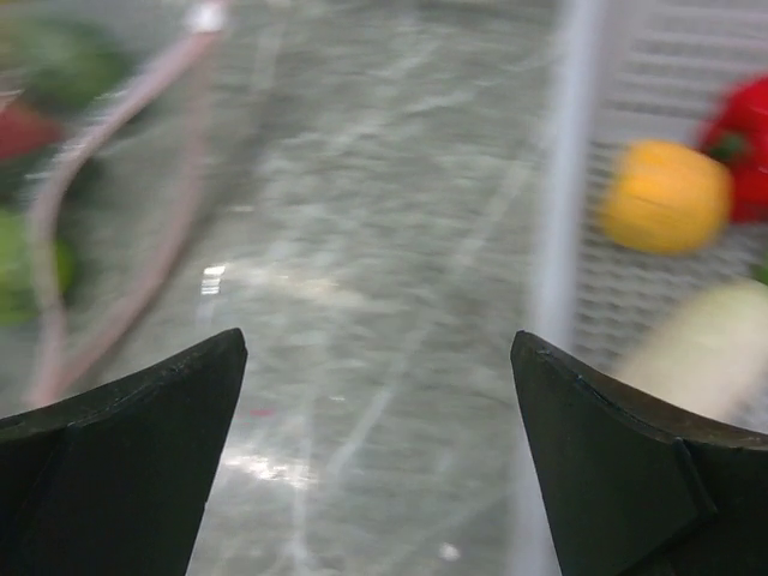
<question>How far apart are the fingertips and the glossy red plastic pepper seen at (735, 138)? Report lengths in centimetres.</question>
<answer>approx. 23.1cm</answer>
